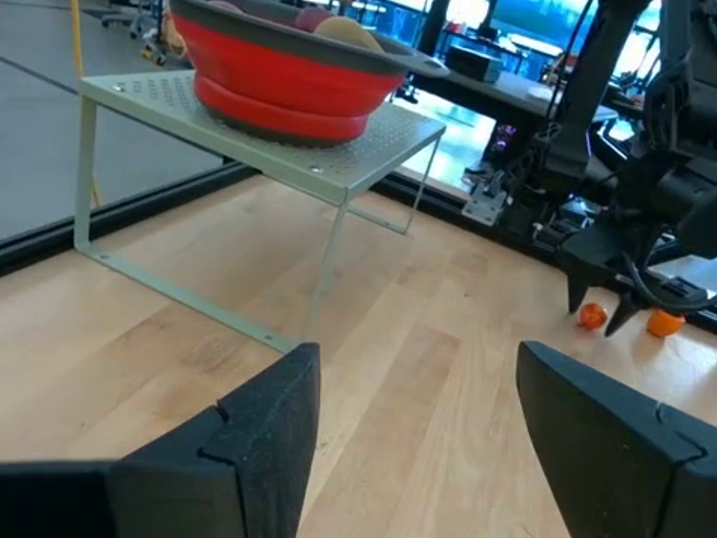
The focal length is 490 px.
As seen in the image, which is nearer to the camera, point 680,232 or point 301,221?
point 680,232

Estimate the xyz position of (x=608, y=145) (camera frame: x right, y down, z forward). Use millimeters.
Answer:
(568, -282, 1088)

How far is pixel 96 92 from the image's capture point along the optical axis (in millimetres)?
368

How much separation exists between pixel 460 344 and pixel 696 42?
0.365 metres

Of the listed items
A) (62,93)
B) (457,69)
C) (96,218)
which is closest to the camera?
(96,218)

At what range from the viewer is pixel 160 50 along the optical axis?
4.428 metres

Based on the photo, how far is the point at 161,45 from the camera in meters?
4.476

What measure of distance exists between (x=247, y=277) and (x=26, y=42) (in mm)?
4557

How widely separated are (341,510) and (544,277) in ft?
1.558

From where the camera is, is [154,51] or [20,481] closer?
[20,481]

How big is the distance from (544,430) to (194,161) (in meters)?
2.957

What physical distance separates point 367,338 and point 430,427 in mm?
105

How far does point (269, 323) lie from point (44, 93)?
344.5 centimetres

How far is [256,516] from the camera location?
0.216 ft

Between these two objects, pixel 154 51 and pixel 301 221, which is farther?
pixel 154 51

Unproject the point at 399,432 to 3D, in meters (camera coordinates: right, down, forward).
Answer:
(0.030, 0.121, 0.359)

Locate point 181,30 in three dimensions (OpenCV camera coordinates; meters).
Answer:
(-0.119, -0.161, 0.331)

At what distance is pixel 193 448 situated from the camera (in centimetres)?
6.2

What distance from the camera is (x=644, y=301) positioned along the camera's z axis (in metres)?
0.495

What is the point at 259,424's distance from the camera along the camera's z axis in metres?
0.068

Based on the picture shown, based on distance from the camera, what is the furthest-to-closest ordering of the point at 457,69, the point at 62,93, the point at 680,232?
1. the point at 62,93
2. the point at 457,69
3. the point at 680,232

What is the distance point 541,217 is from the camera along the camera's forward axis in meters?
0.715

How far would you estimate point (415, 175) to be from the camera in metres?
0.812
